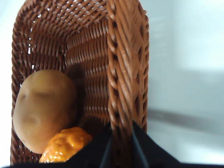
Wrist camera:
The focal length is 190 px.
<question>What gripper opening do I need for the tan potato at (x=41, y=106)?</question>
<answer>Roughly 78mm.</answer>
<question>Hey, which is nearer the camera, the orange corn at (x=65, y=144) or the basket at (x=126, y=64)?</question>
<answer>The basket is nearer the lens.</answer>
